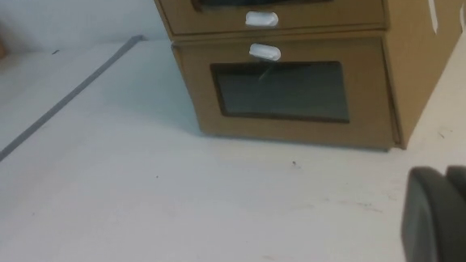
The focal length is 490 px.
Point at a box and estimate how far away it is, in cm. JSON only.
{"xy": [348, 0], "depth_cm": 45.9}
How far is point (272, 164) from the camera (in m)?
0.585
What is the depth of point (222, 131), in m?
0.669
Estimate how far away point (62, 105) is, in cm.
98.1
